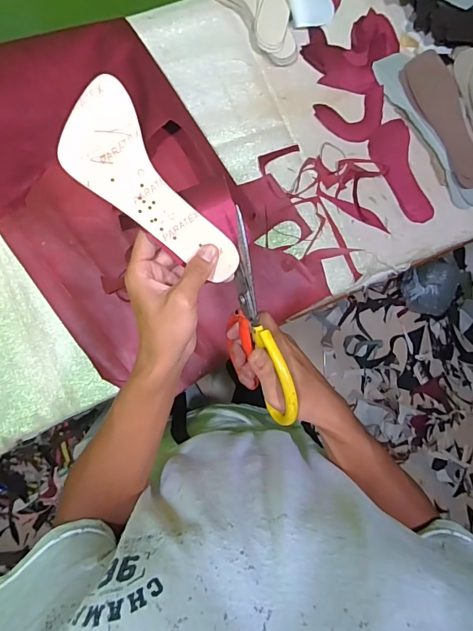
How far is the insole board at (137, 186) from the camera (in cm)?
32.9
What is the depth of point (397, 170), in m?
0.735
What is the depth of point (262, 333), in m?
0.367
